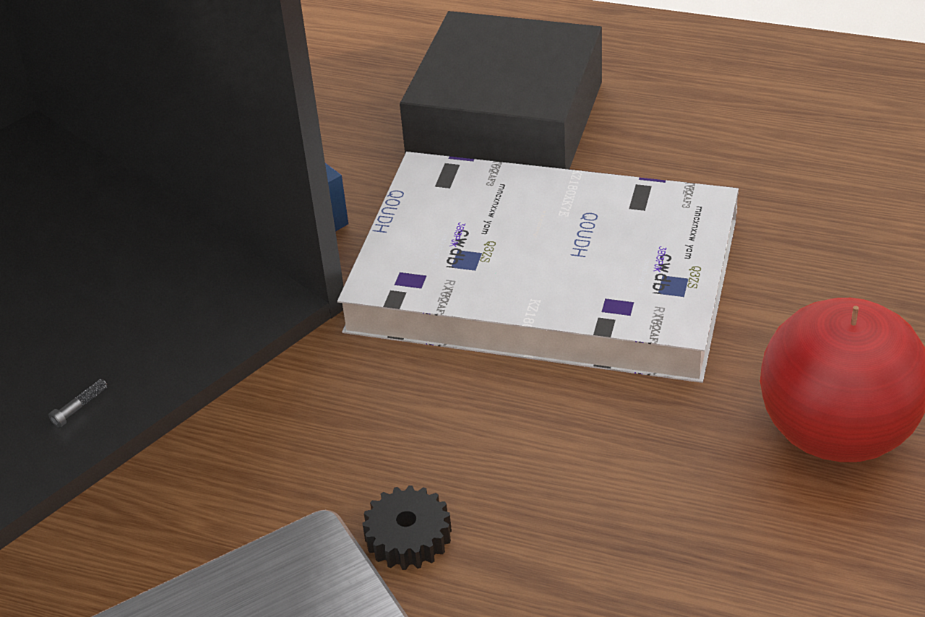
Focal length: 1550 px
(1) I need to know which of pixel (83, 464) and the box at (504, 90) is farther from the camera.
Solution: The box at (504, 90).
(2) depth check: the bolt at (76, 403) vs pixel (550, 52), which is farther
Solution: Pixel (550, 52).
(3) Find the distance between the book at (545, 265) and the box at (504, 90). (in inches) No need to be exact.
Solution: About 6 in.
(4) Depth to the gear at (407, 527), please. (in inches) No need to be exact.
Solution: About 29 in.
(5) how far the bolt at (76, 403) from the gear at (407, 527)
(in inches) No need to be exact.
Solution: About 8 in.
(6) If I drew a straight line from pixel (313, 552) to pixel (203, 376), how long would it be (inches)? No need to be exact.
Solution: About 5 in.
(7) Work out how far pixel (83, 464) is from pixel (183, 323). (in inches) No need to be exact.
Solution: About 4 in.
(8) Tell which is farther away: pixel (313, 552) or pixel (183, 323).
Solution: Pixel (183, 323).
